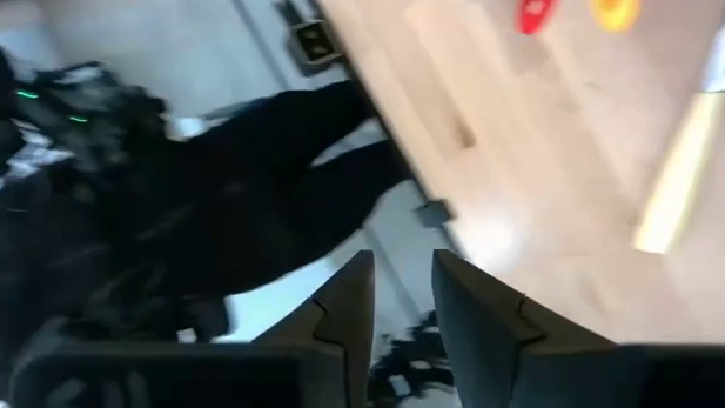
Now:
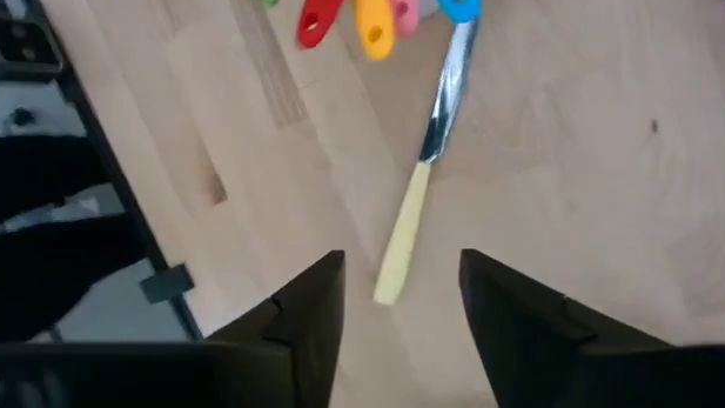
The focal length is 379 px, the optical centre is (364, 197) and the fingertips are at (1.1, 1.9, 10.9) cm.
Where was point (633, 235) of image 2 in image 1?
out of view
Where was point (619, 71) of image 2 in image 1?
out of view
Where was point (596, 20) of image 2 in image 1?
out of view
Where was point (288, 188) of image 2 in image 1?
[533, 132]
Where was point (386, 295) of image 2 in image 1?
[653, 244]
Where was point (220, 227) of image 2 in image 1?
[472, 169]
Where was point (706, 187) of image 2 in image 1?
out of view
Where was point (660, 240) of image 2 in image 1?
out of view
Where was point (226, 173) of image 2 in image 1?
[472, 122]
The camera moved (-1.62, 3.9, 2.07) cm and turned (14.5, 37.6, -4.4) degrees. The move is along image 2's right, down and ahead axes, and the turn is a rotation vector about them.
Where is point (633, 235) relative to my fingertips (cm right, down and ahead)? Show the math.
Same point in image 1: out of view, so can't triangulate
Depth ≈ 23.3 cm
Right of the camera ≈ 16.8 cm
Down from the camera ≈ 2.4 cm
Offset = (right, down, depth) − fingertips = (16.8, 2.4, 23.3) − (1.1, 1.9, 10.9) = (15.7, 0.5, 12.4) cm
If I closed now, would that point be between the fingertips? no
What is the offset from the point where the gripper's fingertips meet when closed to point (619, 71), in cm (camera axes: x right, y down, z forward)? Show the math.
Same point in image 1: out of view, so can't triangulate
Depth ≈ 21.6 cm
Right of the camera ≈ 14.8 cm
Down from the camera ≈ -7.3 cm
Offset = (right, down, depth) − fingertips = (14.8, -7.3, 21.6) − (1.1, 1.9, 10.9) = (13.7, -9.2, 10.7) cm
If I closed now, would that point be between the fingertips? no
